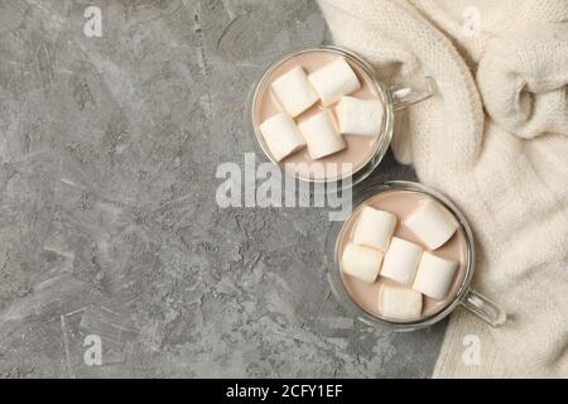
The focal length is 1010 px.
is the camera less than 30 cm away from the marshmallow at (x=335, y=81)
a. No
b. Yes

a

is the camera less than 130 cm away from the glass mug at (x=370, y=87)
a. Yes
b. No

a

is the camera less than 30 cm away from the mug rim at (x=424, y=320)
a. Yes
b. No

b

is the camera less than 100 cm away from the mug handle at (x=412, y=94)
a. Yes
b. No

a

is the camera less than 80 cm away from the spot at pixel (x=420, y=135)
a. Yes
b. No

a

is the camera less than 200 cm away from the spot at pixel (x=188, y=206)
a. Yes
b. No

a

